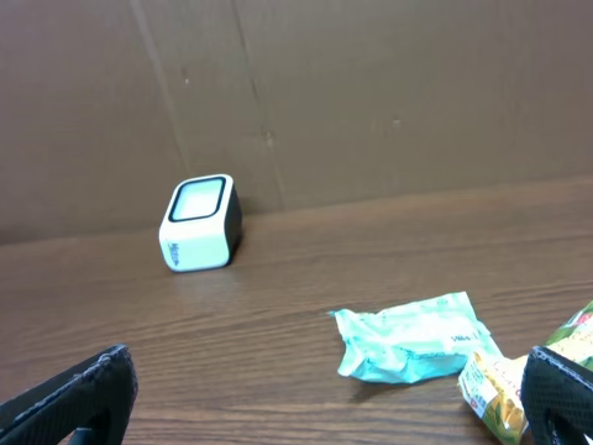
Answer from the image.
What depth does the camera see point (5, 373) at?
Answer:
0.432 meters
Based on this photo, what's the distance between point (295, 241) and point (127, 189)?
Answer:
0.338 meters
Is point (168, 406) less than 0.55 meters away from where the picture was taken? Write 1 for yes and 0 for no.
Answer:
1
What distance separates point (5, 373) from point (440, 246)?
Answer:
0.488 meters
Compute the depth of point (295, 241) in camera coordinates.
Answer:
0.562 meters
